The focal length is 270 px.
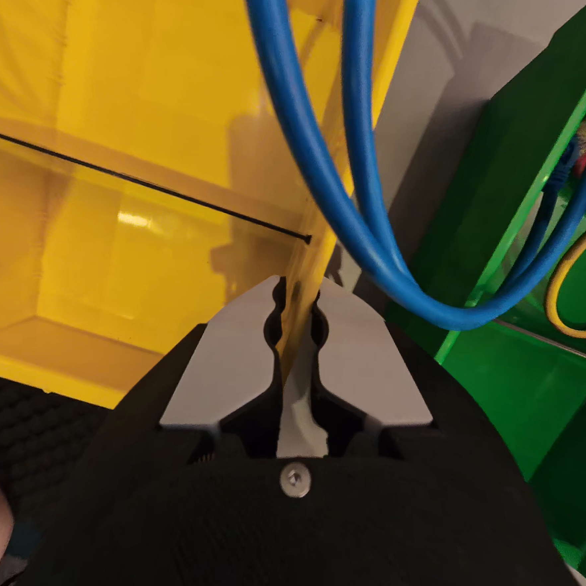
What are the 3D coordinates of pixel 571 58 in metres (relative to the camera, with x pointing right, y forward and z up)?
(0.110, 0.103, 0.092)

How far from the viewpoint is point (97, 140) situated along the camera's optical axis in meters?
0.190

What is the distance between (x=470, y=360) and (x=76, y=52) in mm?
359

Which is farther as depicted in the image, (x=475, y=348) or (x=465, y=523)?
(x=475, y=348)

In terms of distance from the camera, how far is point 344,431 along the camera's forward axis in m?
0.070

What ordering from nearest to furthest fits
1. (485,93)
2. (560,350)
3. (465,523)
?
(465,523) → (485,93) → (560,350)

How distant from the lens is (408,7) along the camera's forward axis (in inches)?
3.37

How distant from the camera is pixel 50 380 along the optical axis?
0.601 feet

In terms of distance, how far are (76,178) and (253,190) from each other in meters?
0.129

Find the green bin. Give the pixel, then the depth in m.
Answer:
(498,182), 0.120 m

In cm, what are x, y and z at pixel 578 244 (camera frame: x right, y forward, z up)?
(15.7, 14.2, 2.6)

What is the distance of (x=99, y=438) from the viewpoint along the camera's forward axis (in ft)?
0.204

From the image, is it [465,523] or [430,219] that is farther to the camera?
[430,219]

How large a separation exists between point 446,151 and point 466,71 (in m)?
0.049

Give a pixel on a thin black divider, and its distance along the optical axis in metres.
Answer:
(147, 184), 0.186 metres

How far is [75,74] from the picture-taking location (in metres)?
0.182

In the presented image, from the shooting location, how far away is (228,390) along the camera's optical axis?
72 millimetres

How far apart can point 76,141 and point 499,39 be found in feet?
0.950

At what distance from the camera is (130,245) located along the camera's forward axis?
206 mm

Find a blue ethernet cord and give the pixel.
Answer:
[326, 182]
